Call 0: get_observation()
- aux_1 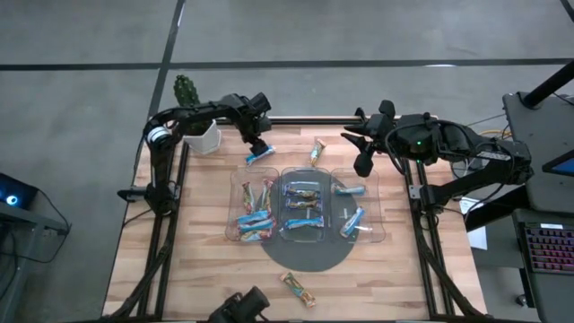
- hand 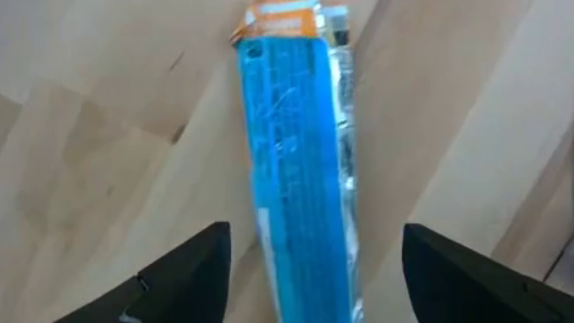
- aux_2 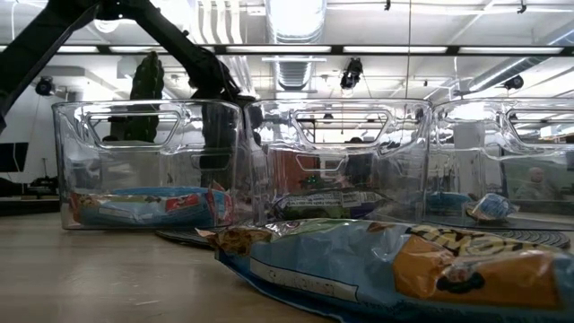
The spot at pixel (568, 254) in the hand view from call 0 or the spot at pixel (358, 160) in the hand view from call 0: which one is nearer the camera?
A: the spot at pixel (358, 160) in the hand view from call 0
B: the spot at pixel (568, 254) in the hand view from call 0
A

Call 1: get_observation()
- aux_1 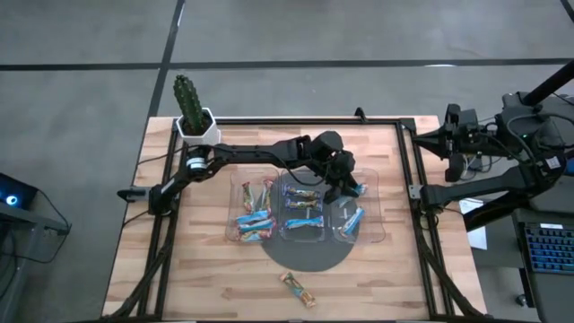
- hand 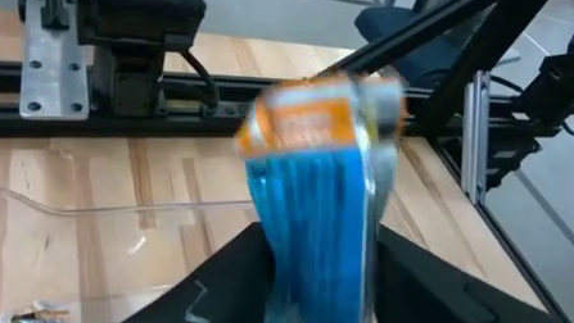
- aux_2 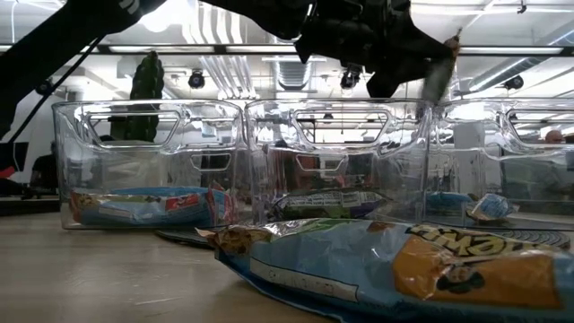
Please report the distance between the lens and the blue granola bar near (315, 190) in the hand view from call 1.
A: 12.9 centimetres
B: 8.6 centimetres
B

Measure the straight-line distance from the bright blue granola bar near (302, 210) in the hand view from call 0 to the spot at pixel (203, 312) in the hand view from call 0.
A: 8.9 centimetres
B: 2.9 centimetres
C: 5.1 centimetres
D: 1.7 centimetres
C

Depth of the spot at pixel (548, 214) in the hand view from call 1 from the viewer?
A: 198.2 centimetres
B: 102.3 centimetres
A

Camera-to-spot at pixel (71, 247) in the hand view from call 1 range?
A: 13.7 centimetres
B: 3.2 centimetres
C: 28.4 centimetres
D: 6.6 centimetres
C

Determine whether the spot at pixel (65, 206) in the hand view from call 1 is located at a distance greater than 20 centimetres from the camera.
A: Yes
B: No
A

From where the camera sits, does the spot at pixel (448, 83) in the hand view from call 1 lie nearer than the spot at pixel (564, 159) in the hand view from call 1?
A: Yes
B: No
A

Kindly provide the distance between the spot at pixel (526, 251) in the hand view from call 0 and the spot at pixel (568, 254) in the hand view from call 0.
2.0 centimetres

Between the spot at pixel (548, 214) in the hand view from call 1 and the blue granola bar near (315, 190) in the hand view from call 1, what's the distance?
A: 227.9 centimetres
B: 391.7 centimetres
A

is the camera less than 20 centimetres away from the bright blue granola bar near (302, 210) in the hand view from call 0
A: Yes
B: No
A

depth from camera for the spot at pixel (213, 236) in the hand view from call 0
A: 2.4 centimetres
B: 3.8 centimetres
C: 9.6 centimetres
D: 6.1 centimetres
C

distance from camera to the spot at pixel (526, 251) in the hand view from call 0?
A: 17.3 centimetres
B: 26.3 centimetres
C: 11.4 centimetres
A

